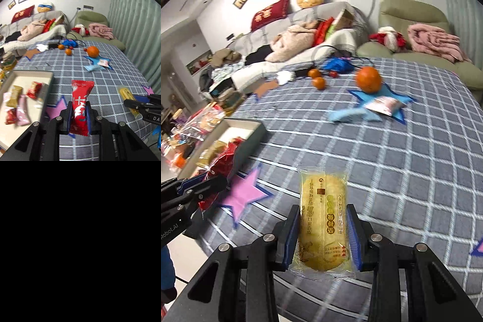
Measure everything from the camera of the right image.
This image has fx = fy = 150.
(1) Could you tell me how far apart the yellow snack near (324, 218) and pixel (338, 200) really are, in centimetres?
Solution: About 1.8 cm apart.
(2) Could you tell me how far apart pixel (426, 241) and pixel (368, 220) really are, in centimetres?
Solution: About 8.2 cm apart.
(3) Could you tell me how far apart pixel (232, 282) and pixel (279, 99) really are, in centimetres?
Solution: About 44.3 cm apart.
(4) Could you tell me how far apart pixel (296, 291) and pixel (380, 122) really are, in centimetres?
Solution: About 29.3 cm apart.
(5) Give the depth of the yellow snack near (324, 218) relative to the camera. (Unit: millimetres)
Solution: I'd estimate 105 mm.
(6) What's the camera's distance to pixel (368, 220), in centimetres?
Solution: Roughly 17.0 cm from the viewpoint.
